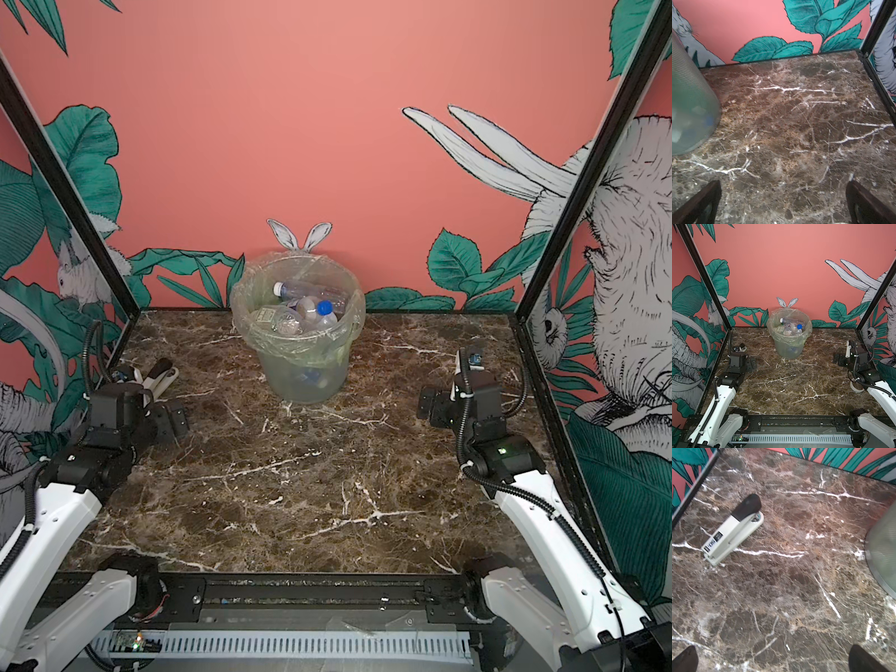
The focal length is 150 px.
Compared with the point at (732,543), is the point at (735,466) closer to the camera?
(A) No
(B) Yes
A
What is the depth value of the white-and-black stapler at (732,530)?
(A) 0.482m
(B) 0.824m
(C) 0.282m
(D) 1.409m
C
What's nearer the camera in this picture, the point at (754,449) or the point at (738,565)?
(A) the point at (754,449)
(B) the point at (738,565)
B
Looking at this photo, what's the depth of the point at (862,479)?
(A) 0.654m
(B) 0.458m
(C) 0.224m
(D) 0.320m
B
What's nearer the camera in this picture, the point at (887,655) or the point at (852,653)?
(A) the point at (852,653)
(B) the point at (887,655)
A
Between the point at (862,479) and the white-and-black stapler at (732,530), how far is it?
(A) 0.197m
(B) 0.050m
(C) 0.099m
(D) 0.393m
D
